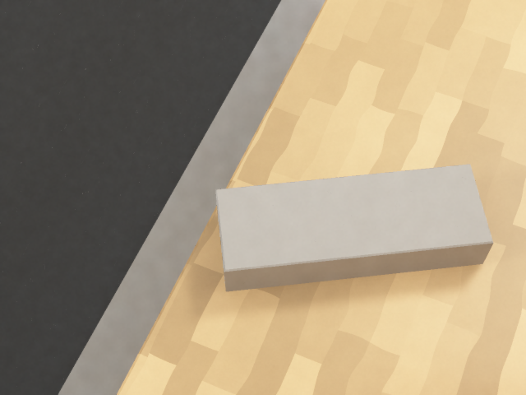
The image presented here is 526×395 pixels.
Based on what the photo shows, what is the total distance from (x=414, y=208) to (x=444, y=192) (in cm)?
2.3

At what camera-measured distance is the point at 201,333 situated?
523 mm

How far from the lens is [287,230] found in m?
0.526

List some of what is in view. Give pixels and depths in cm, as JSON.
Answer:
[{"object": "block", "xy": [351, 227], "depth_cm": 52.7}]

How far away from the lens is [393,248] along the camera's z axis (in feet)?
1.704

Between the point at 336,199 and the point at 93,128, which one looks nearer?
the point at 336,199

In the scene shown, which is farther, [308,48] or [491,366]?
[308,48]

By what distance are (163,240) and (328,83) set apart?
0.924 metres

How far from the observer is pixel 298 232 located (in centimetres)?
52.5

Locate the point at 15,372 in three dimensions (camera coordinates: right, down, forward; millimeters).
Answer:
(-344, 242, 1173)

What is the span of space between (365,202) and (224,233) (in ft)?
0.300

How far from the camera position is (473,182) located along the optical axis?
54.4 centimetres

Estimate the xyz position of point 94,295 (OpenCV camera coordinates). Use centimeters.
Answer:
(-27.2, 15.8, 136.0)

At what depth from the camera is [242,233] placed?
525 mm

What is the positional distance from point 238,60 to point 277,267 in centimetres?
119.1

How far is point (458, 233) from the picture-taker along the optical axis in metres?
0.525

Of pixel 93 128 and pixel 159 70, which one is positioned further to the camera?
pixel 159 70

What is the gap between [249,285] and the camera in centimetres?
53.4
